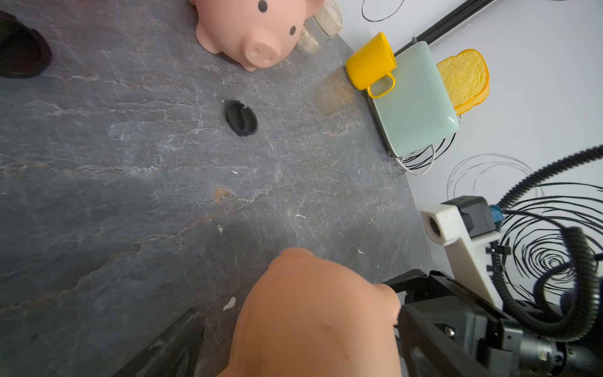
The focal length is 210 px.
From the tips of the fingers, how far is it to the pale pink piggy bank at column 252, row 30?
approx. 20.4cm
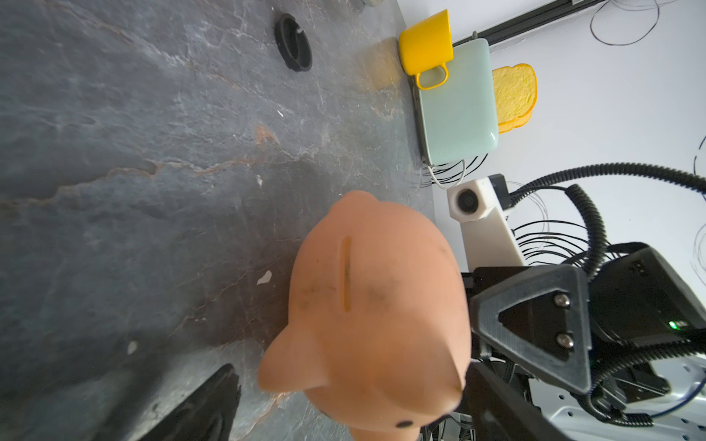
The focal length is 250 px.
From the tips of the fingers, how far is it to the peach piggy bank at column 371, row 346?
approx. 1.0cm
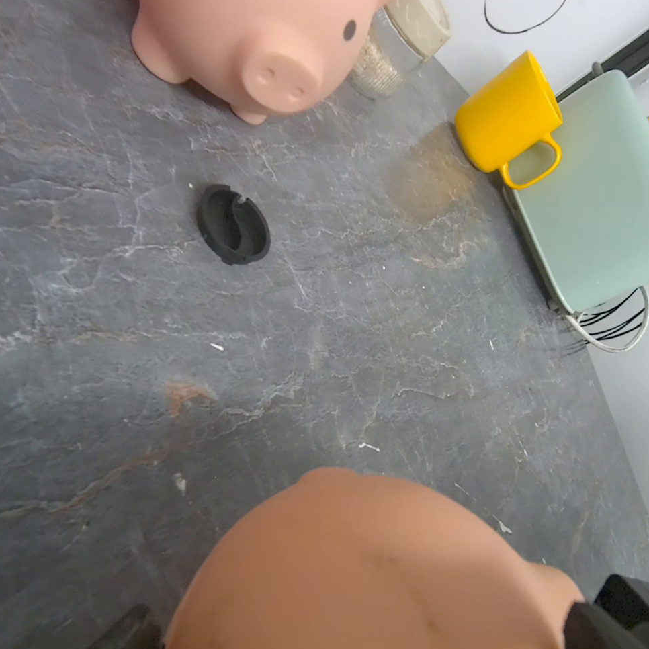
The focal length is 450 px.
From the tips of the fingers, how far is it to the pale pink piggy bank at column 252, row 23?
approx. 19.1cm
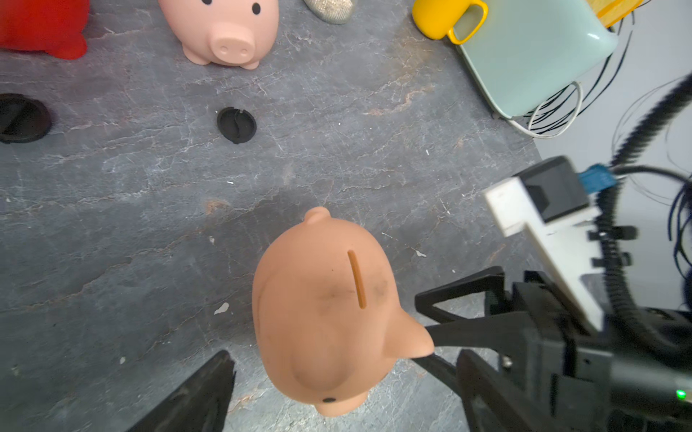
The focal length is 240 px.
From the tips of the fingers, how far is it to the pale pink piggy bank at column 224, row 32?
approx. 23.9cm
